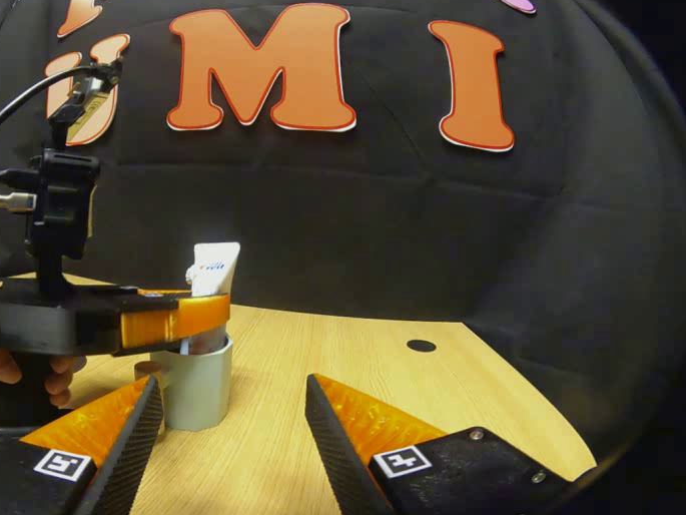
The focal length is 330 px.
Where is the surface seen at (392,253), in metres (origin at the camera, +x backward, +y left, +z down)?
(-0.580, -0.090, -0.006)

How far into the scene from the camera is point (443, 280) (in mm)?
596

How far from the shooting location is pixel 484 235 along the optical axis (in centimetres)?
56.9

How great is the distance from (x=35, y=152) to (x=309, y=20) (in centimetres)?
73.8

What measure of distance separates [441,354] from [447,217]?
0.262m

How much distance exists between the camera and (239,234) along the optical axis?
1.850 ft

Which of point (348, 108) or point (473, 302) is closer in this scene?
point (348, 108)

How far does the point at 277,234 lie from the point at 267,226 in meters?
0.024

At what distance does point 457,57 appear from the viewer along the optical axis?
0.467 metres

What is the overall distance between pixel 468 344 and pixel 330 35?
62.5 centimetres

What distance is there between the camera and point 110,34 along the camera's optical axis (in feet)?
1.330

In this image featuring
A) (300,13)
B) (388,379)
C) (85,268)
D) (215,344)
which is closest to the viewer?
(215,344)

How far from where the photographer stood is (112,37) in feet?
1.341

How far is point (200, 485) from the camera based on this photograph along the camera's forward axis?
15.3 cm

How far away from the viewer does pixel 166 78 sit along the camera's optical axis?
457 millimetres

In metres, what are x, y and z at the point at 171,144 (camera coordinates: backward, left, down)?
(-0.506, 0.306, -0.244)

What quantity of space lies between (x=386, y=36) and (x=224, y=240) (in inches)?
21.33

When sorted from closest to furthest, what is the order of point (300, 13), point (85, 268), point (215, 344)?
point (215, 344) < point (300, 13) < point (85, 268)

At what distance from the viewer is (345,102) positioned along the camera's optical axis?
0.493 meters

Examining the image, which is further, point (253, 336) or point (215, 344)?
point (253, 336)

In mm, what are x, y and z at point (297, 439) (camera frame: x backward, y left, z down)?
(-232, 23, 173)

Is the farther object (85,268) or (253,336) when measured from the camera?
(85,268)

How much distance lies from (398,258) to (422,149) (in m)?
0.218
